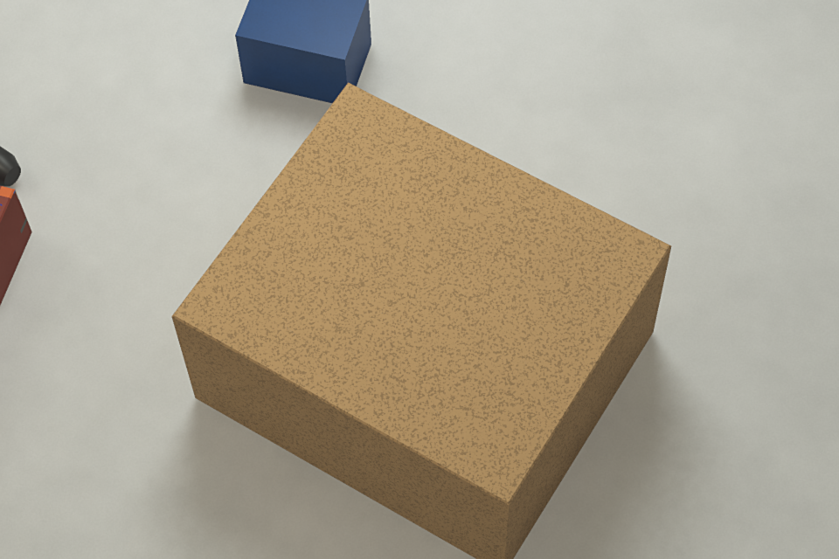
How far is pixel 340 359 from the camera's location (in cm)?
81.4

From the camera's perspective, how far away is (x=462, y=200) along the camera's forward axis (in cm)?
85.2

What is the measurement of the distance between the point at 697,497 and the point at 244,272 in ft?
0.783

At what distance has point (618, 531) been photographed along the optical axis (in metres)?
0.868

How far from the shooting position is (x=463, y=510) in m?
0.818

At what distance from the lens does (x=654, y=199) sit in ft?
3.127

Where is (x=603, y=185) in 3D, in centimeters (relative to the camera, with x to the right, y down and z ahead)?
(9.5, -4.8, 95.7)

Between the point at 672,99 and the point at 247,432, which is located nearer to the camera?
the point at 247,432

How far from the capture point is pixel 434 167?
0.860m

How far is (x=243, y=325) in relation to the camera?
823mm

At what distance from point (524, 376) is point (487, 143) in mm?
198

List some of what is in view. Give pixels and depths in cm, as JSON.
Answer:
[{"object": "box", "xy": [423, 322], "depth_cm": 82.2}]

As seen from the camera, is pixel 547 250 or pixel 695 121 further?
pixel 695 121

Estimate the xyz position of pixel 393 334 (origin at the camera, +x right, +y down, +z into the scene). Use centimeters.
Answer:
(-1.1, 2.5, 81.9)

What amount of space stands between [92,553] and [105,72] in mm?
273

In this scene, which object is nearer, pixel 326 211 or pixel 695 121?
pixel 326 211

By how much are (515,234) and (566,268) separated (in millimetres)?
29

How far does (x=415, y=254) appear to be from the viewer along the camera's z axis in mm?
838
